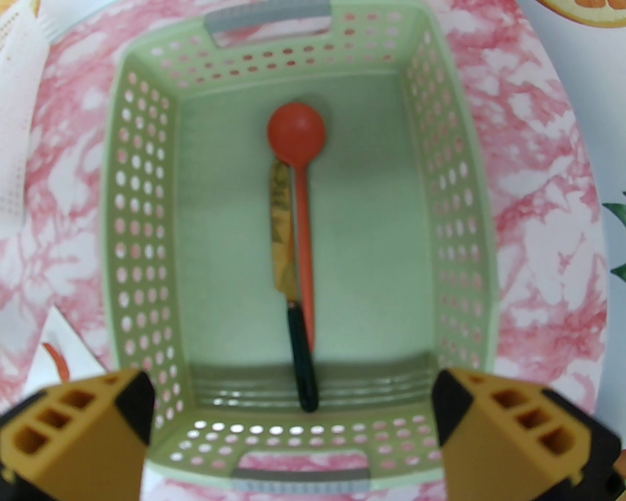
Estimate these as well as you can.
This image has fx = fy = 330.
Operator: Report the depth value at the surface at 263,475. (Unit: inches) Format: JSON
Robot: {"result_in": 5.8}
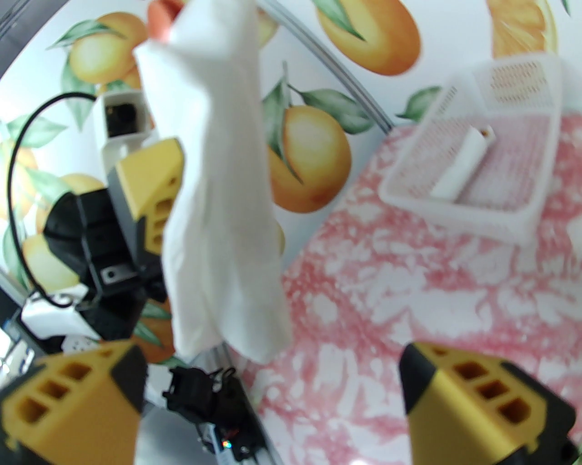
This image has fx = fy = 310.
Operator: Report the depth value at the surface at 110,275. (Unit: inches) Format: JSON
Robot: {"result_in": 6.8}
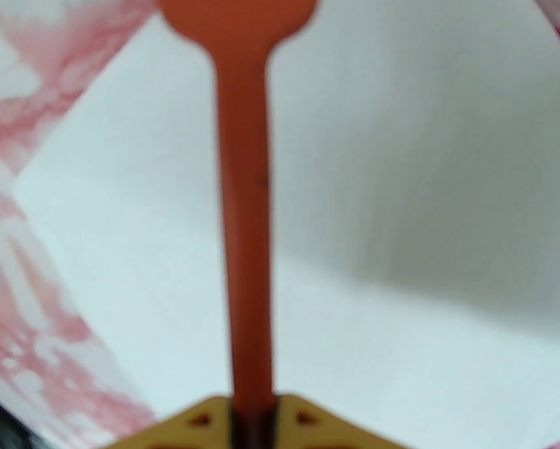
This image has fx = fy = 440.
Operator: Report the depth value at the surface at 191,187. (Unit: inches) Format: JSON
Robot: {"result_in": 5.5}
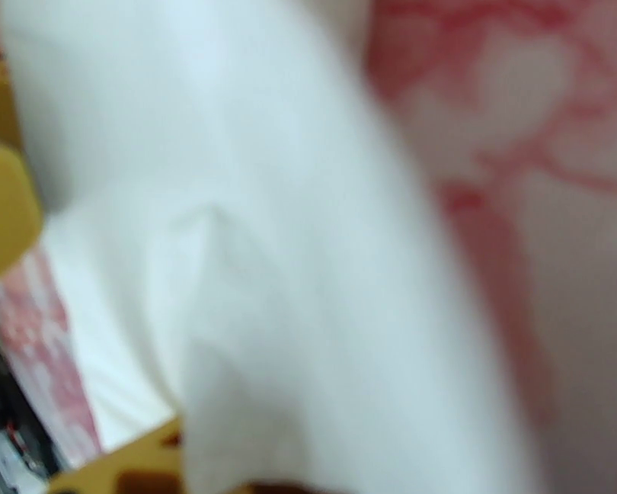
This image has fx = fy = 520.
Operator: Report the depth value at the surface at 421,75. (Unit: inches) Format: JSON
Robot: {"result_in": 2.1}
